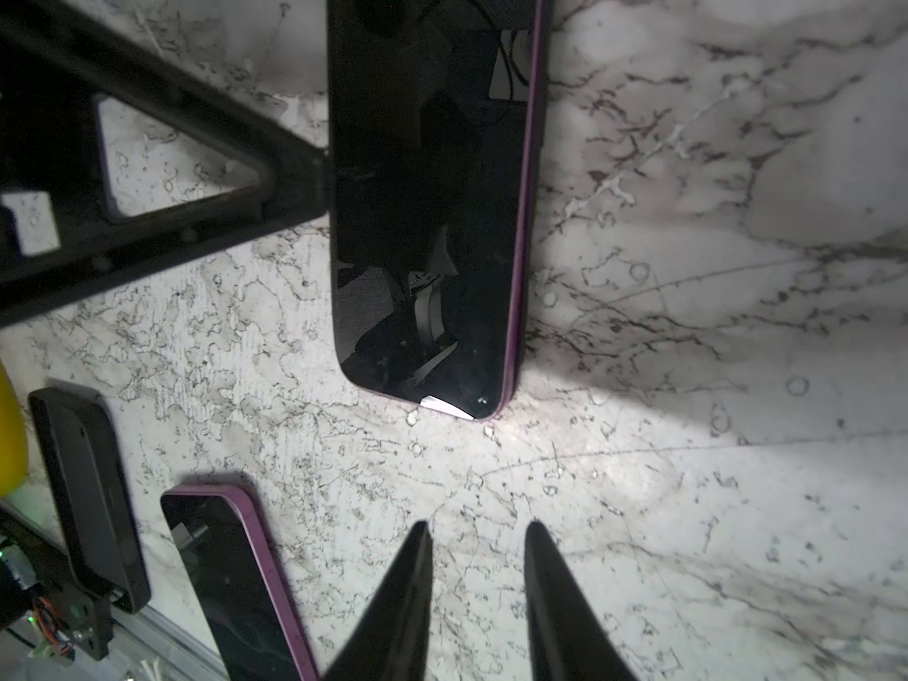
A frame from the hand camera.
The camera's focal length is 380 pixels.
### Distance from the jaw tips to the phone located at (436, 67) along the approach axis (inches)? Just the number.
2.9

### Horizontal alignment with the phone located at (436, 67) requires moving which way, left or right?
left

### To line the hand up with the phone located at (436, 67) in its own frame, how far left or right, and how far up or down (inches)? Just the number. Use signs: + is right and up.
-0.4, 4.0

